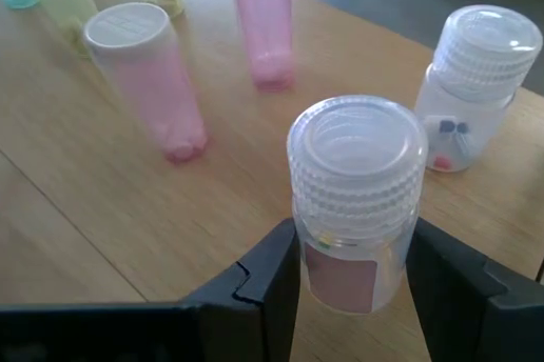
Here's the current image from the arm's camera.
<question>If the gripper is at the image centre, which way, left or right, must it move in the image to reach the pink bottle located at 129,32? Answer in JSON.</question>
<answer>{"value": "left"}</answer>
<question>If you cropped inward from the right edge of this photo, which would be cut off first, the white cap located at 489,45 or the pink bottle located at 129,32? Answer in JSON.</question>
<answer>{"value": "the white cap"}</answer>
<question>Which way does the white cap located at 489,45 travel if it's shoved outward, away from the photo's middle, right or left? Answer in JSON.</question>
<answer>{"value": "right"}</answer>
